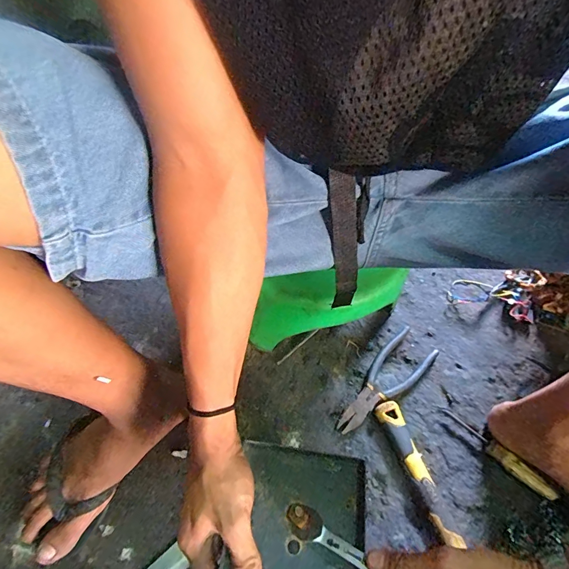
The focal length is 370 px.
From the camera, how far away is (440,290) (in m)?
0.649

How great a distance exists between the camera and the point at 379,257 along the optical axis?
368mm

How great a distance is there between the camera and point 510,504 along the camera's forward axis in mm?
495

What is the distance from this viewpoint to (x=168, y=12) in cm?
17.6

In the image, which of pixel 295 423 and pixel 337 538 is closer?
pixel 337 538

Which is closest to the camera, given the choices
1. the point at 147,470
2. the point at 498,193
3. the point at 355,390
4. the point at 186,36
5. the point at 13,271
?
the point at 186,36

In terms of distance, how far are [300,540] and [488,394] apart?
0.380 metres

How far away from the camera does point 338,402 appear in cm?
55.0

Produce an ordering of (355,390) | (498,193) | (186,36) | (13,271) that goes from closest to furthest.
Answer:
1. (186,36)
2. (13,271)
3. (498,193)
4. (355,390)

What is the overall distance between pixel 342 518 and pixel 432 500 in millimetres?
201

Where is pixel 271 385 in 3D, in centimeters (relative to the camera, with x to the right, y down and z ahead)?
(-1.9, 14.8, 55.1)

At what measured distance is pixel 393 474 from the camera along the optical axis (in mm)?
508

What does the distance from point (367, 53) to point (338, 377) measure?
46.5 cm

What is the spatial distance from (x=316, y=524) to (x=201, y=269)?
250 mm

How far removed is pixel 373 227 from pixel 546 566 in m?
0.274

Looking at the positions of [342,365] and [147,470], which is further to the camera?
[342,365]

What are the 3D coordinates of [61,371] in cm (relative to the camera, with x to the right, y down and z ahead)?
(-19.3, 7.5, 32.4)

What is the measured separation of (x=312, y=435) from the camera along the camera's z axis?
1.714 feet

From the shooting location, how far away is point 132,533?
1.507 ft

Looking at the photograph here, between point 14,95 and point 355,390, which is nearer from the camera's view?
point 14,95

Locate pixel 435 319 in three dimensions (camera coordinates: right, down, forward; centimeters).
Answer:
(25.3, 5.9, 62.9)

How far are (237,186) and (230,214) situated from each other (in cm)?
2.0

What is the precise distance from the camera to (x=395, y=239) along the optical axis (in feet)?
1.138
